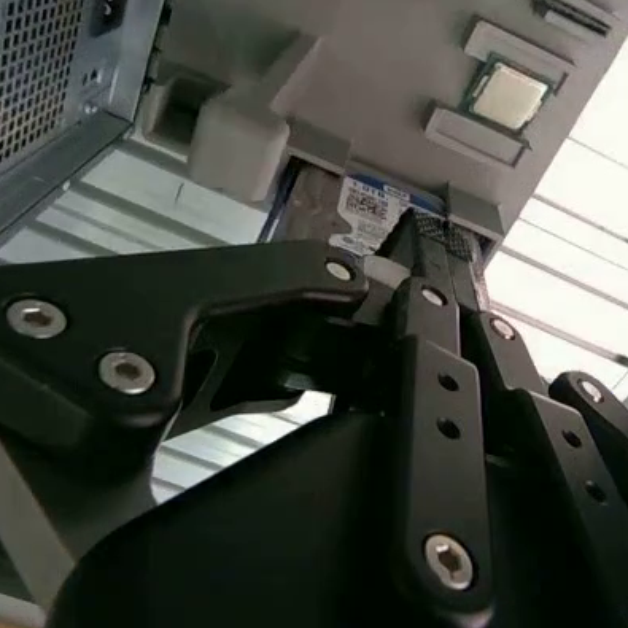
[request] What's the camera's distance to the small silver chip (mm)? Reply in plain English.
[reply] Approximately 328 mm.
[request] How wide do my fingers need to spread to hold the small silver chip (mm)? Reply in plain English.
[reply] Looks like 35 mm.
